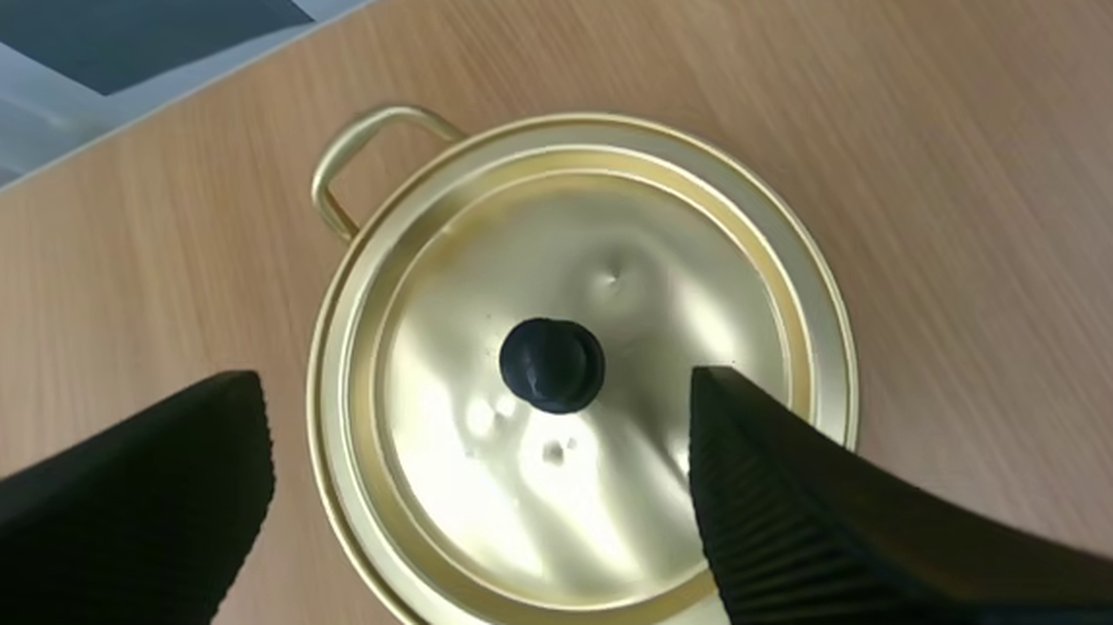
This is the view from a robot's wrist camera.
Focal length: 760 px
<question>Let's figure out how wide the lid knob is. I need it in m. A rough figure will do. Leave out the unit.</question>
<answer>0.03</answer>
<question>Let me know the depth of the lid knob. I need it in m. A rough figure will do. Leave out the unit.</question>
<answer>0.21</answer>
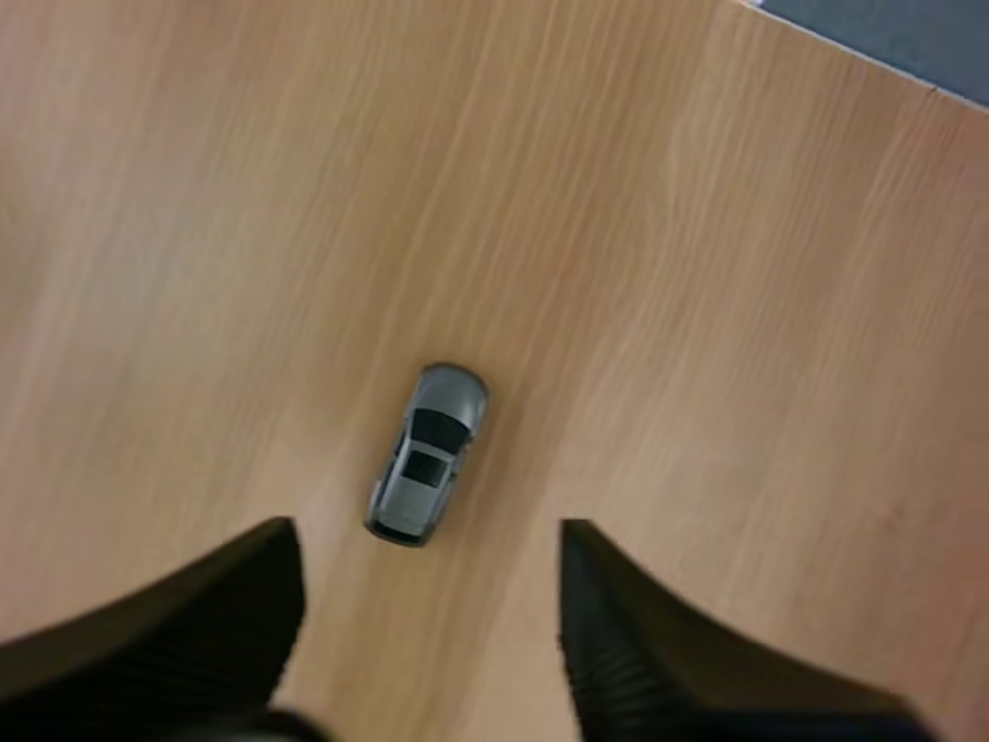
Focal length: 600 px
<question>Let me know the depth of the car. I need it in m. A rough figure will do. Leave out the unit.</question>
<answer>0.21</answer>
